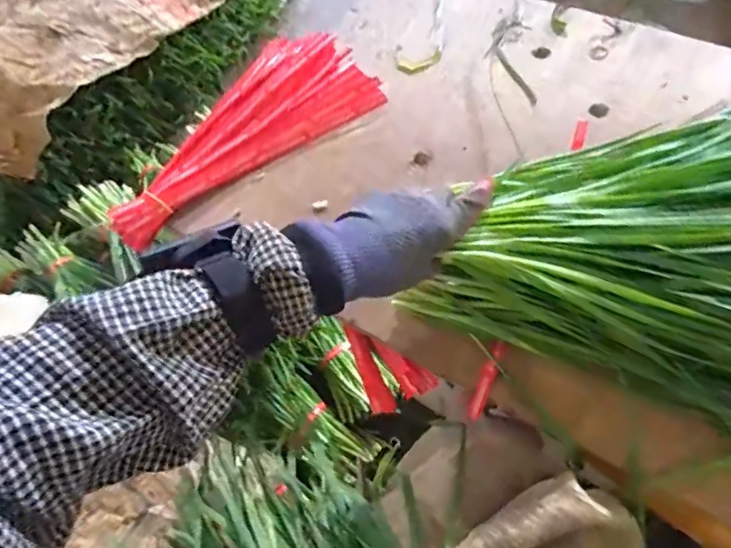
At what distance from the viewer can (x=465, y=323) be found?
1.435ft

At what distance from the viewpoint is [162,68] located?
44.15 inches

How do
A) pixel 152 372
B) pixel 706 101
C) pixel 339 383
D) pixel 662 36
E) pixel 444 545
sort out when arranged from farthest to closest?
pixel 339 383 → pixel 662 36 → pixel 706 101 → pixel 444 545 → pixel 152 372

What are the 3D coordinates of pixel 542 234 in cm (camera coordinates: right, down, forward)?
(14.5, -3.1, 39.6)

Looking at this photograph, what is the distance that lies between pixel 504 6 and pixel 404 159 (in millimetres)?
275

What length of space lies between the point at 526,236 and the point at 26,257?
93.9 cm

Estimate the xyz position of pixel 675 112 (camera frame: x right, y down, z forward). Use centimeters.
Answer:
(34.6, -17.8, 53.9)

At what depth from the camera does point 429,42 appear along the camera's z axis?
66.4 cm

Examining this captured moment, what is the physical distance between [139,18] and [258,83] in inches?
22.59

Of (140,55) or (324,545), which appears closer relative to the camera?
(324,545)

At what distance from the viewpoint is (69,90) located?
985 mm

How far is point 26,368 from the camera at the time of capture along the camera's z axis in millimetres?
274

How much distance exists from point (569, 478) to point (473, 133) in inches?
14.91

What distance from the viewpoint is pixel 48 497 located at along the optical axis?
25.5 cm

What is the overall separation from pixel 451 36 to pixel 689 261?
428 millimetres

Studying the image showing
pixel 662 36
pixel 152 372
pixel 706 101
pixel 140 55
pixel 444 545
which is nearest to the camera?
pixel 152 372

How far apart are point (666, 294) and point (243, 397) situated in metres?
0.58

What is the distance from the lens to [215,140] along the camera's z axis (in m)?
0.60

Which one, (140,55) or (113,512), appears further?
(140,55)

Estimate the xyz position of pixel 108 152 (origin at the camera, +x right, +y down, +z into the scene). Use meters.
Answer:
(-0.513, -0.241, 1.110)

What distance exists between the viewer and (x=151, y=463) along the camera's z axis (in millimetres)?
311

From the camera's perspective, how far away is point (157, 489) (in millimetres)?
642
